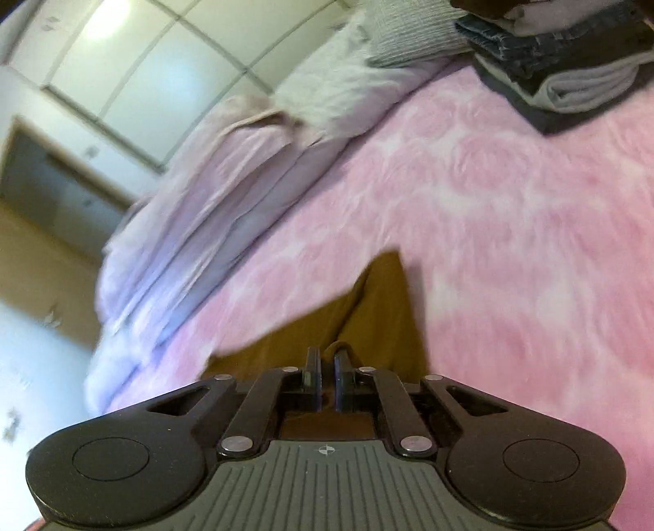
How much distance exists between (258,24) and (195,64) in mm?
464

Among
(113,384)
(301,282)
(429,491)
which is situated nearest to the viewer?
(429,491)

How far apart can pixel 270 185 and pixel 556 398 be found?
23.44 inches

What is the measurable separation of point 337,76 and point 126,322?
0.856m

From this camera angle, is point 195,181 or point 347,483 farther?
point 195,181

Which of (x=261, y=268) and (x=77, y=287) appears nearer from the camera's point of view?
(x=261, y=268)

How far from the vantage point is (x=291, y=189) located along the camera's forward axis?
62.4 cm

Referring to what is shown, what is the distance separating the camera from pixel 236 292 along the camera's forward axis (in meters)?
0.644

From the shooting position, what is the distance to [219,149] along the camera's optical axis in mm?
553

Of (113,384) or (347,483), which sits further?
(113,384)

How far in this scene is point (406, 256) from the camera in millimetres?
396

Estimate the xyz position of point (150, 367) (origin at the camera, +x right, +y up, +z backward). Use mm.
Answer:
(-477, -282, -731)

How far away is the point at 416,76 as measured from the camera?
1.740 feet

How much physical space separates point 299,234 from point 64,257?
132.43 inches

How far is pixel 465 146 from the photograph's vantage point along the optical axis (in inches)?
15.96

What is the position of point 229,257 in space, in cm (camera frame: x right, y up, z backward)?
(-20.2, 2.3, -67.1)

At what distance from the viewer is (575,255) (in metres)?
0.225

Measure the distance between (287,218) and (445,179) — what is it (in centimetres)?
35.6

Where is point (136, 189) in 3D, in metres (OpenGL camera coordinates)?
(-1.225, 0.528, -1.730)

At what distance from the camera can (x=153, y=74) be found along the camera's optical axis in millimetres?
1366

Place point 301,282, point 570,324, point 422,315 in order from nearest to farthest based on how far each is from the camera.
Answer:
point 570,324 < point 422,315 < point 301,282

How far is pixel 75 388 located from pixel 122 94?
2.282 m

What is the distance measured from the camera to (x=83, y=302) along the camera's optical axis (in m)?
2.406
